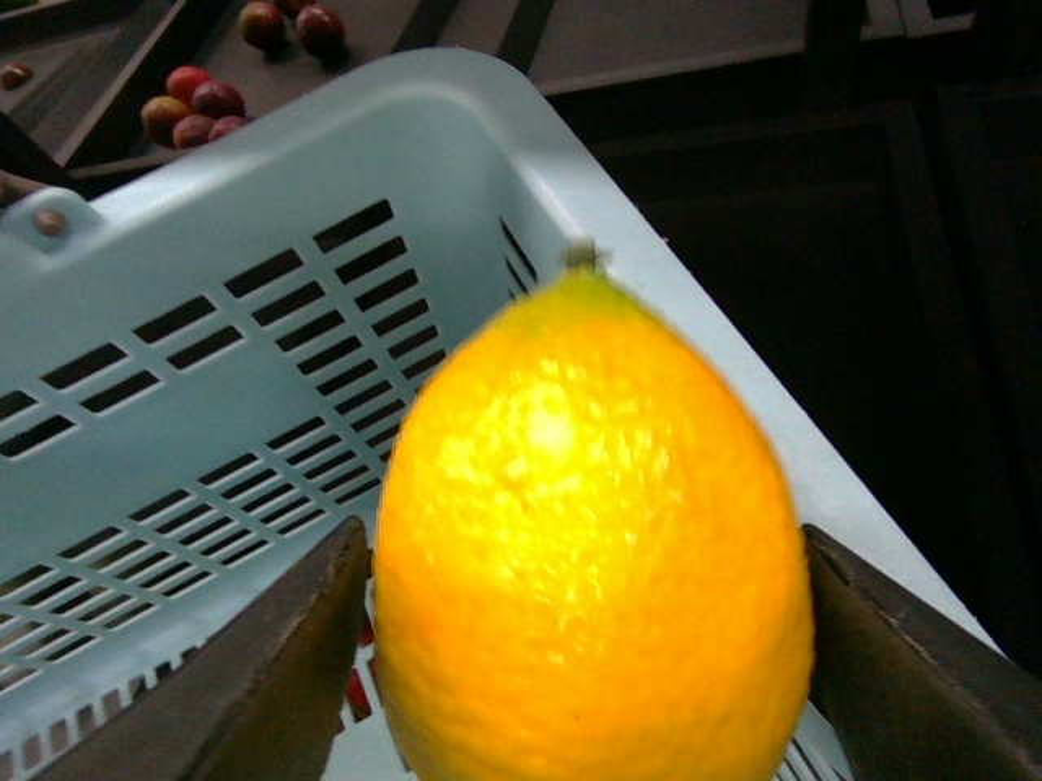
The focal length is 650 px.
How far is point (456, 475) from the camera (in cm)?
7.5
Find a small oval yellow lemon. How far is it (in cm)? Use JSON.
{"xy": [591, 568], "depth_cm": 6.9}
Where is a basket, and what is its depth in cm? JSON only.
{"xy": [230, 326], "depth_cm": 21.8}
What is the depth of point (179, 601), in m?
0.314
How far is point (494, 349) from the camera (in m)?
0.080
